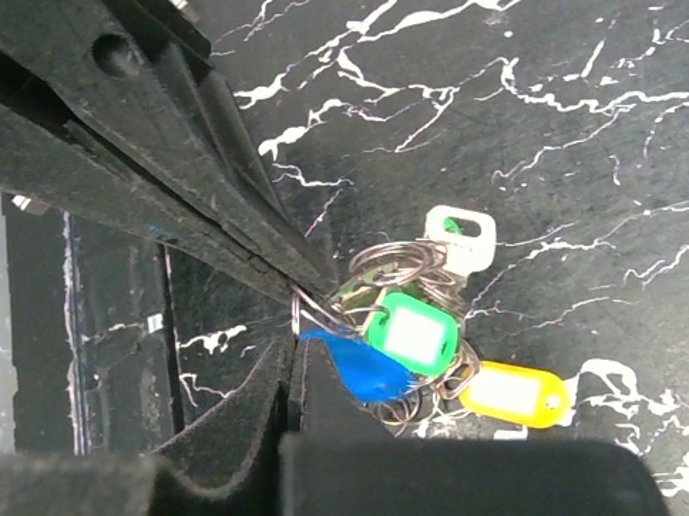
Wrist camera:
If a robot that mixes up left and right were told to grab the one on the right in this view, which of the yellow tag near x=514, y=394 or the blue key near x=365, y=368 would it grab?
The blue key
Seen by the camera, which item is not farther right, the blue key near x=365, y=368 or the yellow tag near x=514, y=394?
The blue key
